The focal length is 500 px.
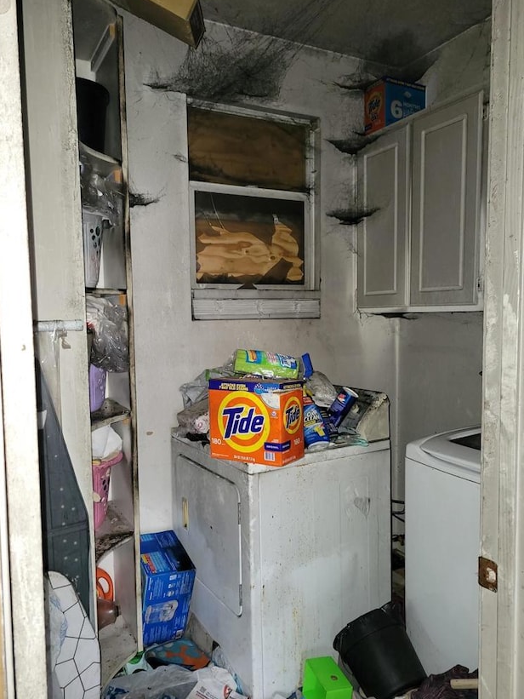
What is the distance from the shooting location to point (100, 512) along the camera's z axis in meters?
1.87

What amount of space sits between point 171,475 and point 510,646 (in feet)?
5.58

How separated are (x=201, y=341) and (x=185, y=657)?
4.29 feet

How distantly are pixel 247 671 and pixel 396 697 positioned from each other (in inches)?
19.8

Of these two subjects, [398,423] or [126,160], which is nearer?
[126,160]

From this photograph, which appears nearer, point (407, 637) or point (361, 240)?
point (407, 637)

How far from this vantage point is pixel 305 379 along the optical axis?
7.01 feet

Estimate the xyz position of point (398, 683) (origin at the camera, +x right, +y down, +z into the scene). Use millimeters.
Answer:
(450, 1100, 1651)

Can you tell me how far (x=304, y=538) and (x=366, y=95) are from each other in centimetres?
221

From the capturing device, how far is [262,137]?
249 cm

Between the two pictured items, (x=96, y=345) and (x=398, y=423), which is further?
(x=398, y=423)

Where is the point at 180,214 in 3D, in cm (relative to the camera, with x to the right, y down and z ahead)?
(-37, -61, 227)

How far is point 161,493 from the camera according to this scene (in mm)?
2269

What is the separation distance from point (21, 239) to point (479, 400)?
2.29 metres

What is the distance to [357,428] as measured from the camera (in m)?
1.98

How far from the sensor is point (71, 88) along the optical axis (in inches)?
55.5

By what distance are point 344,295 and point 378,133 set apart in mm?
819

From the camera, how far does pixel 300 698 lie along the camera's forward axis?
176cm

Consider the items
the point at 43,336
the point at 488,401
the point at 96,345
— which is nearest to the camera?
the point at 488,401

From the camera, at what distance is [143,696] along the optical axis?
169cm

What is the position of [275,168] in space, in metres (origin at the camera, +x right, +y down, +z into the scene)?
(0.07, -0.91, 2.53)

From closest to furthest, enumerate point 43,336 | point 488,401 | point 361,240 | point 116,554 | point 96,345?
point 488,401, point 43,336, point 96,345, point 116,554, point 361,240

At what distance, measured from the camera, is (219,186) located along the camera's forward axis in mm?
2376
